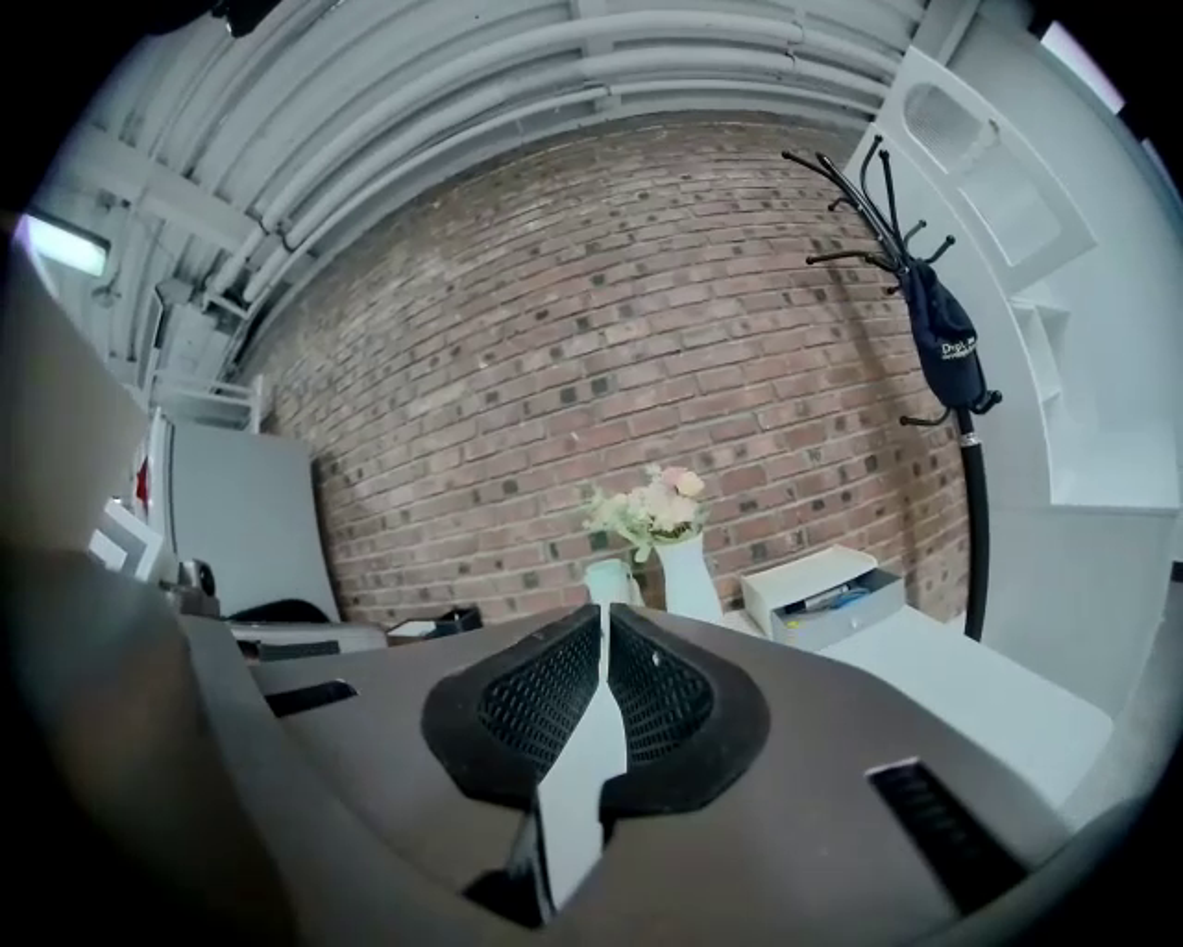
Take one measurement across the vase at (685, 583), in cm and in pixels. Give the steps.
Real size ≈ 7.3 cm
Opposite edges: (666, 589), (711, 577)
Size in the image = √((711 - 666)² + (589 - 577)²) = 47 px
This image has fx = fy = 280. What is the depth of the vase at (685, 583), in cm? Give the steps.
Distance = focal length × real size / size in the image = 280 × 7.3 / 47 = 43.5 cm
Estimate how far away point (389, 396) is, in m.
0.750
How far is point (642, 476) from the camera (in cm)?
63.0
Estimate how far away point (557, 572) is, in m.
0.651
